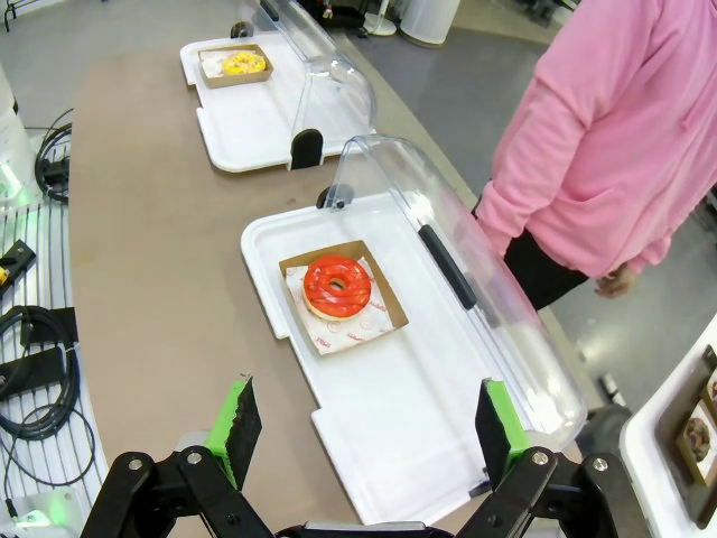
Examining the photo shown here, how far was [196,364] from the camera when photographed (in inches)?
18.20

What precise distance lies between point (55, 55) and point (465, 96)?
2943 millimetres

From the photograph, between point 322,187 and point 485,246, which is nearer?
point 485,246

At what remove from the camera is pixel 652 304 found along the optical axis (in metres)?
2.102

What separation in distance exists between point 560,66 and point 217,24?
2.806 meters

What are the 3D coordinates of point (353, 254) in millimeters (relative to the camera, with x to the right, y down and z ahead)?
(-8, -32, 573)

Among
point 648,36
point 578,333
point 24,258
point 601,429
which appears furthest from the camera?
point 578,333

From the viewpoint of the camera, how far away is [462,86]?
269.1cm

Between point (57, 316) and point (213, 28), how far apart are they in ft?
8.456

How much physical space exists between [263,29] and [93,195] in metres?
0.599

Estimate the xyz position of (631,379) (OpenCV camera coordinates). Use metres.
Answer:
(1.438, 0.538, 1.763)

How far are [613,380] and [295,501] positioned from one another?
6.253 ft

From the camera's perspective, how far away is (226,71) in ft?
2.413

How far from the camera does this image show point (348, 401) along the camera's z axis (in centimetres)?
47.7

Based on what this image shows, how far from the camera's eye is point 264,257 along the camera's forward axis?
54.7 cm

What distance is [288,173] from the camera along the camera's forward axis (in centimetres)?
65.7

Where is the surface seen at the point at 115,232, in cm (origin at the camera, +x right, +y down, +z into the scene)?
(-36.0, -6.7, 52.4)

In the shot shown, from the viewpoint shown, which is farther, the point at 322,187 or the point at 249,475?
the point at 322,187

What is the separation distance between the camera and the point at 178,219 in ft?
1.845

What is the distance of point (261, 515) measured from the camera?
39.2 centimetres

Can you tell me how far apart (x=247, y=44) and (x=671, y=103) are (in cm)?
84.4

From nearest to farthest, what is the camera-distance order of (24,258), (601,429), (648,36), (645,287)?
(648,36) < (24,258) < (601,429) < (645,287)

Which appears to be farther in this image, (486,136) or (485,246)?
(486,136)
